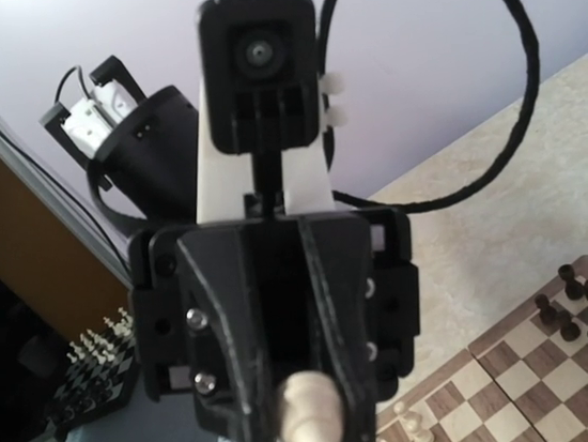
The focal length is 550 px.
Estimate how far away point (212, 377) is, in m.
0.17
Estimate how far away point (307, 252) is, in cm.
16.1
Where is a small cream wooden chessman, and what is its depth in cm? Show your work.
Position in the image: (311, 410)
Edge pixels: (280, 435), (342, 424)
Size in pixels = √((342 - 280)² + (435 - 424)²) = 63 px
Actual size ≈ 1.3 cm
Depth = focal length × actual size / size in pixels = 550 × 1.3 / 63 = 11.3 cm
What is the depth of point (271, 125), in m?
0.17
